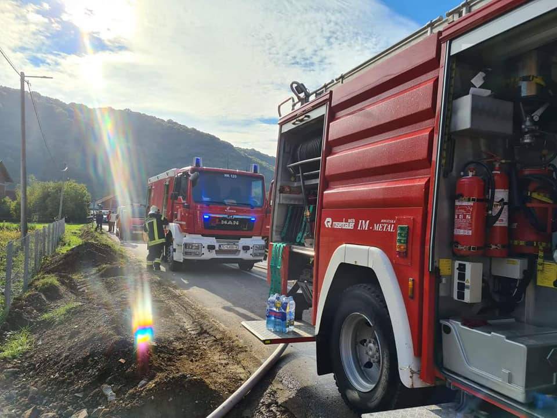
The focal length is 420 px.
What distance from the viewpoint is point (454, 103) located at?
2.74 meters

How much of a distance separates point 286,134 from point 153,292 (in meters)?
4.70

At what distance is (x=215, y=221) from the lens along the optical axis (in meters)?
11.1

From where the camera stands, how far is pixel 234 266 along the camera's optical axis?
43.7 ft

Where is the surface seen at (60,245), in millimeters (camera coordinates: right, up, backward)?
(-9198, -1527, -17688)

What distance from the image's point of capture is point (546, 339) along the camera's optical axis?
239cm

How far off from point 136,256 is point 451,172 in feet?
44.6

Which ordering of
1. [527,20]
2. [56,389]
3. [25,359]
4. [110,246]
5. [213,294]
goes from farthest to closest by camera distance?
[110,246] > [213,294] > [25,359] > [56,389] > [527,20]

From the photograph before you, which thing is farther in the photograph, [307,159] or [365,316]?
[307,159]

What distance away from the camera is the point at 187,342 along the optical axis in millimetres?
5340

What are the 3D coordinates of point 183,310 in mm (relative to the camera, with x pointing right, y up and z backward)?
(-1589, -1705, -7035)

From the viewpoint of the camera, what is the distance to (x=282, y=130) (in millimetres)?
5406

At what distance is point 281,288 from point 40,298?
480cm

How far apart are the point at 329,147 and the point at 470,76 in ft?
5.00

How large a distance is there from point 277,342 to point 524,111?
2.78m

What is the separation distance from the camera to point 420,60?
3.00 metres

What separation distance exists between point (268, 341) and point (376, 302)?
1.25 m

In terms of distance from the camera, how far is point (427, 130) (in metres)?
2.85

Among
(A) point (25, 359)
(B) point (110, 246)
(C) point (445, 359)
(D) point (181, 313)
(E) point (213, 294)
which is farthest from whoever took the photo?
(B) point (110, 246)

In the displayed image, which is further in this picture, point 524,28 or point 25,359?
point 25,359

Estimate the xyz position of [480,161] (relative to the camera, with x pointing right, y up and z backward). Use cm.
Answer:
(132, 31, -273)

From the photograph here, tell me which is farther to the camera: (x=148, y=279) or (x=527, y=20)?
(x=148, y=279)

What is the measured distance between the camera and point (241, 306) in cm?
752
